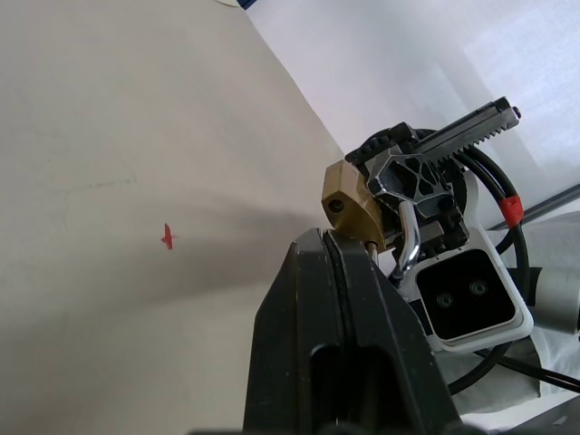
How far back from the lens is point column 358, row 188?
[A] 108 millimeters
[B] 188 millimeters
[A] 108 millimeters
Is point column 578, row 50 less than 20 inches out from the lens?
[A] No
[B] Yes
[A] No
